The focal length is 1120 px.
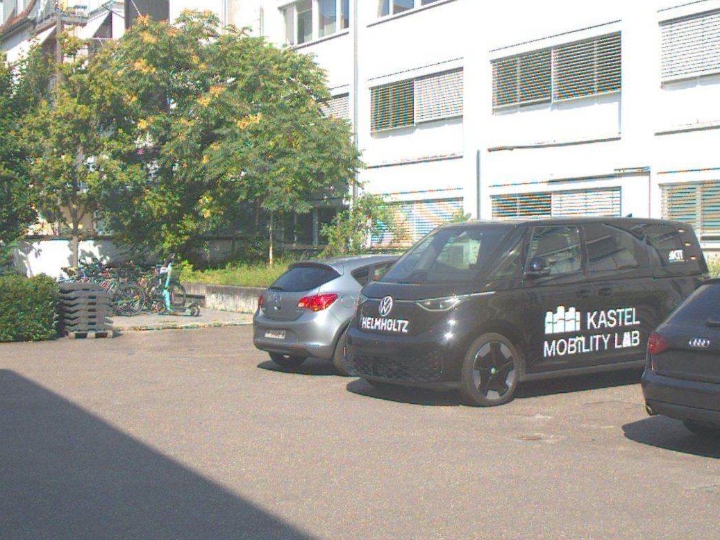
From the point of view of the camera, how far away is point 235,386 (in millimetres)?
13135

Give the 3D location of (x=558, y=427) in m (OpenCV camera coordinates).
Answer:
(1.82, 1.39, 10.38)

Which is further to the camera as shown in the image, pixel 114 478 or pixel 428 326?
pixel 428 326

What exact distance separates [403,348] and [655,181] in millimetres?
12450

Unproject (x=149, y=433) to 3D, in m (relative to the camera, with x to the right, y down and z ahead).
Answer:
(-1.83, 1.35, 9.70)

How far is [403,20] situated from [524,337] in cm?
1934

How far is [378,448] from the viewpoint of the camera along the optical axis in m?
8.99

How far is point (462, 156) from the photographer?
27898mm

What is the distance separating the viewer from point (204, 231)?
29310mm

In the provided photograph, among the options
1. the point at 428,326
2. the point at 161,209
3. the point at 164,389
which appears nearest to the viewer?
the point at 428,326

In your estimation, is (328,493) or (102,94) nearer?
(328,493)

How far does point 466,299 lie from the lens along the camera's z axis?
1159cm

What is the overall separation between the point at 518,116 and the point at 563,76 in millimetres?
2882

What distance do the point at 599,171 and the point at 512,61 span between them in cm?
442

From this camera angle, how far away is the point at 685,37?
22013 mm

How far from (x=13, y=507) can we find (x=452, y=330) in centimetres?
555

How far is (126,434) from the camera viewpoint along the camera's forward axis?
31.6 feet

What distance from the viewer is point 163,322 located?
2291cm

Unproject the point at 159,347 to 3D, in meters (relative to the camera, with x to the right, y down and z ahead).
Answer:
(-3.39, 1.25, 18.86)

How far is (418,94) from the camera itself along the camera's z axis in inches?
1161

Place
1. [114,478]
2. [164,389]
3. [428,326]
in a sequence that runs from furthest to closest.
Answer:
1. [164,389]
2. [428,326]
3. [114,478]

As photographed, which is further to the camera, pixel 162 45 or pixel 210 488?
pixel 162 45

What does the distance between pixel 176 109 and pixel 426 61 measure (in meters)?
6.77
